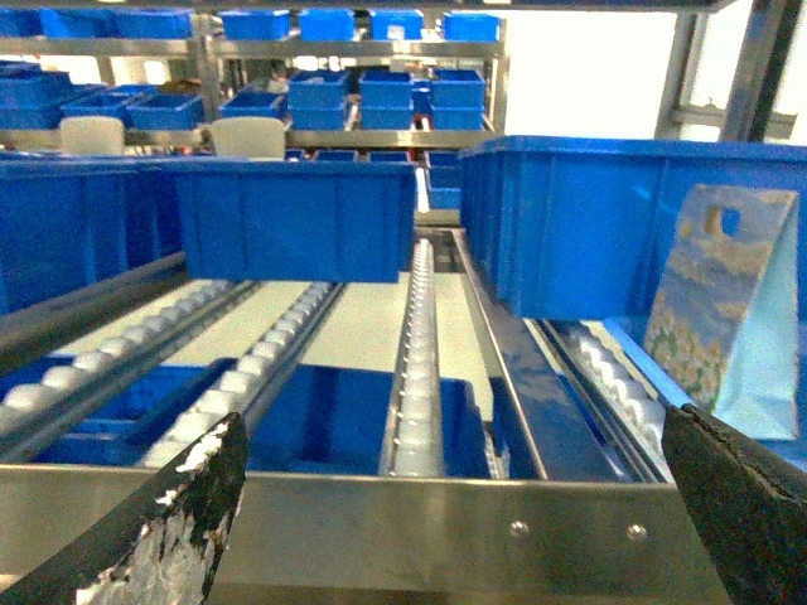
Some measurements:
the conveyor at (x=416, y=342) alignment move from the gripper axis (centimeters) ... left 0.5; down 21.7
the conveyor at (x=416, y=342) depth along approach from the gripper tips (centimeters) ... 34.9
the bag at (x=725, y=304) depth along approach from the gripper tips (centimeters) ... 20.0
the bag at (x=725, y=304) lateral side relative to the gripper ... right
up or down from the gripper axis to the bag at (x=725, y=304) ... down
